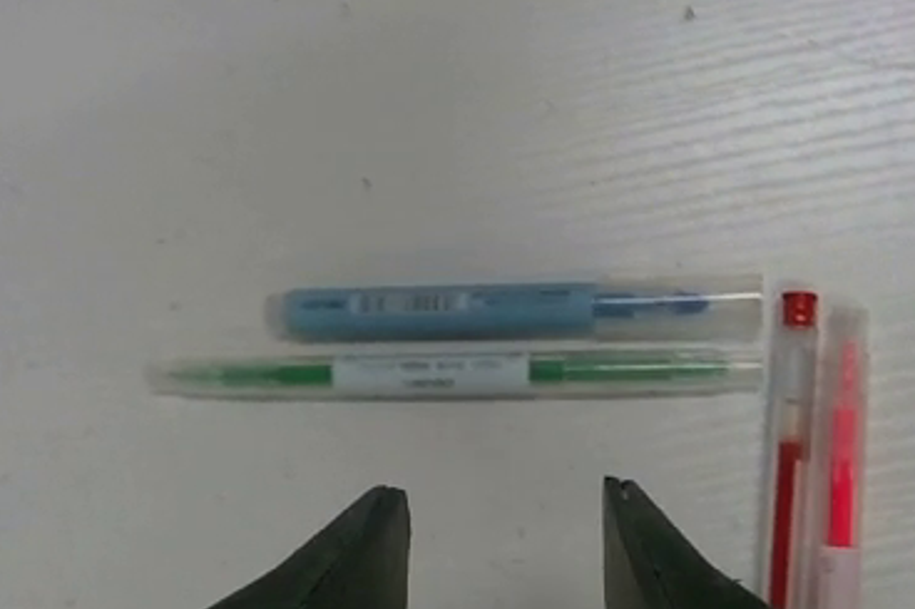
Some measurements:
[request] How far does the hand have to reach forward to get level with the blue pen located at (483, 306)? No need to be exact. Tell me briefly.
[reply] 78 millimetres or so.
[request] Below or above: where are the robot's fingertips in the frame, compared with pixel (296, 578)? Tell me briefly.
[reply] The robot's fingertips appear above pixel (296, 578) in the frame.
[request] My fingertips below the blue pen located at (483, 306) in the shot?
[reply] Yep.
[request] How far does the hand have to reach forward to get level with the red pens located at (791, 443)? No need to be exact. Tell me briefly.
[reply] 49 millimetres or so.
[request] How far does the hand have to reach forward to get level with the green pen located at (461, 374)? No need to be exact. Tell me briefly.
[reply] 67 millimetres or so.
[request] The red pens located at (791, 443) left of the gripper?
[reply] Nope
